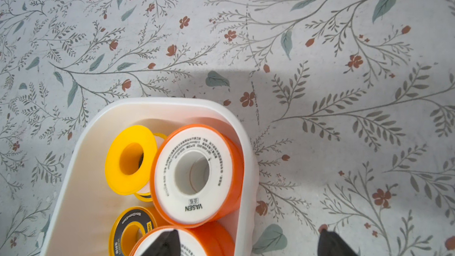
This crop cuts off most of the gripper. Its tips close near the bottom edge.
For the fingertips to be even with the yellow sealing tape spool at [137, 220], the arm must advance 8.0 centimeters.
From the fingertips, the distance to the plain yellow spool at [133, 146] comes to 15.7 centimeters.
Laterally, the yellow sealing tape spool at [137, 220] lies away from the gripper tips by 10.6 centimeters left.
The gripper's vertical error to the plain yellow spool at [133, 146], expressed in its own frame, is 2.1 centimeters down.
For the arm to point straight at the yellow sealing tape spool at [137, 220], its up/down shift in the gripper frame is 8.0 centimeters down.
